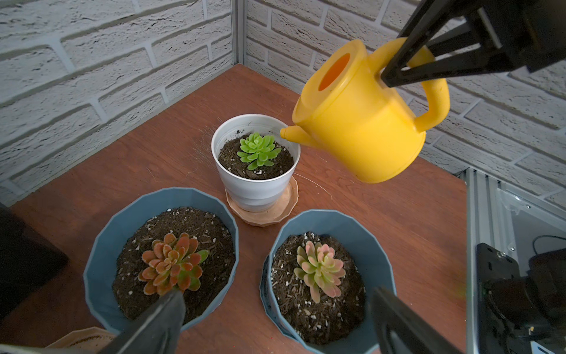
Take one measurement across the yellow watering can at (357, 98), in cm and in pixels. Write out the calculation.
Real size ≈ 13.3 cm
Edge pixels: (318, 69), (422, 145)
Size in pixels = √((422 − 318)² + (145 − 69)²) = 129 px
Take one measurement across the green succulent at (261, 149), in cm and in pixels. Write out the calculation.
Real size ≈ 6.2 cm
Edge pixels: (240, 159), (274, 144)
Size in pixels = √((274 − 240)² + (159 − 144)²) = 37 px
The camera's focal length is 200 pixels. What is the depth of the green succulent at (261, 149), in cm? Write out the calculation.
Depth = focal length × real size ÷ size in pixels = 200 × 6.2 ÷ 37 = 33.5 cm
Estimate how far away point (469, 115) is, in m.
0.462
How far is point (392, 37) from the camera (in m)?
0.436
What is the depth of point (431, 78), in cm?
15.0
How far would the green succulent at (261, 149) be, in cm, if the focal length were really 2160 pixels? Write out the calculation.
Depth = focal length × real size ÷ size in pixels = 2160 × 6.2 ÷ 37 = 361.9 cm
